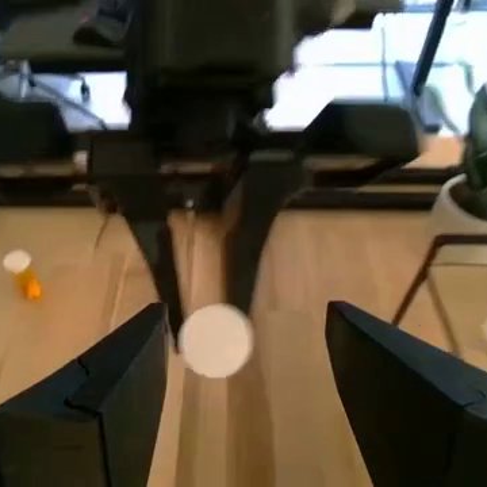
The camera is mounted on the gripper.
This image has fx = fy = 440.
- Image vertical correction to aim the gripper at the white cap at pixel <214, 338>: down
- the white cap at pixel <214, 338> lateral offset from the gripper axis (cm): left: 1.0
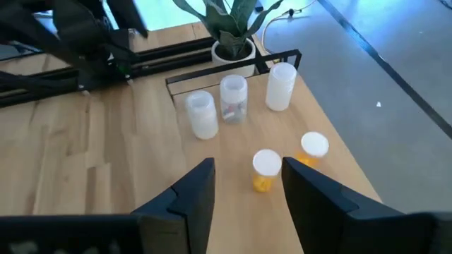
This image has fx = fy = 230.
- the white cap at pixel <314, 141> lateral offset from the gripper axis (cm): right: 7.1
